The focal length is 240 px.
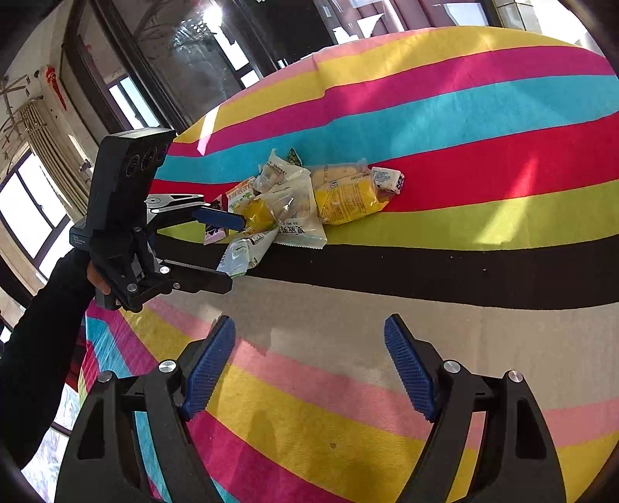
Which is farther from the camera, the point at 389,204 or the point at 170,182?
the point at 170,182

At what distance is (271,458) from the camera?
104 mm

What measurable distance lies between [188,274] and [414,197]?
0.198 m

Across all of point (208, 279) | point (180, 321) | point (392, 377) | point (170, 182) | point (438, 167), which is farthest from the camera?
point (170, 182)

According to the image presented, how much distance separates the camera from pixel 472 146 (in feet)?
0.538

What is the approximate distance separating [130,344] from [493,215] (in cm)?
43.5

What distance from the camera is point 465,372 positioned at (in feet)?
0.211

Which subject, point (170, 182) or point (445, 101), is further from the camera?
point (170, 182)

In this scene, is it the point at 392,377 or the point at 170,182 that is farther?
the point at 170,182

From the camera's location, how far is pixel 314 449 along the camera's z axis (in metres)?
0.102

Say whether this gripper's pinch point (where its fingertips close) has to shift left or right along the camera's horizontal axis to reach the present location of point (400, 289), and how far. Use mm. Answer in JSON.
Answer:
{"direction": "right", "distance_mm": 60}

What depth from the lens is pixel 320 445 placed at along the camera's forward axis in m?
0.103

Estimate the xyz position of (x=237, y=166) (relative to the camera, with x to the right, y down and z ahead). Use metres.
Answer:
(-0.118, -0.149, 0.354)

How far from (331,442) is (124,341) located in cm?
33.4

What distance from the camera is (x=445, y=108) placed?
177mm

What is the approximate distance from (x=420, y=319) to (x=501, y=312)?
0.053 metres

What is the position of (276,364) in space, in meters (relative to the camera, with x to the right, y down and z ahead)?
(-0.024, 0.074, 0.153)

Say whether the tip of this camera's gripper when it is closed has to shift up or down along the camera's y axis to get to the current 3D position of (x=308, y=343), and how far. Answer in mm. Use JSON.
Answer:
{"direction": "down", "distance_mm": 21}

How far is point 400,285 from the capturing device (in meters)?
0.155

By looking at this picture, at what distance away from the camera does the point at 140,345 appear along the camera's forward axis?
0.238 m

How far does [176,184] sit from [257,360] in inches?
15.31

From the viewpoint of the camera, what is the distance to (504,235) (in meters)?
0.129

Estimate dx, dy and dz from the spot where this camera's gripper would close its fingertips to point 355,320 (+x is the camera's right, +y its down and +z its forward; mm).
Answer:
(29, 5, 23)

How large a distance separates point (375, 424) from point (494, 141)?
23.7 centimetres

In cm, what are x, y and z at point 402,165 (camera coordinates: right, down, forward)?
(9.3, -9.4, 21.7)

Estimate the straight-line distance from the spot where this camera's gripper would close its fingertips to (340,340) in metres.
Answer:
0.030

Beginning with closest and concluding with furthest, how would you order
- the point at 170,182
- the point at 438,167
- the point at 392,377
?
the point at 392,377 < the point at 438,167 < the point at 170,182
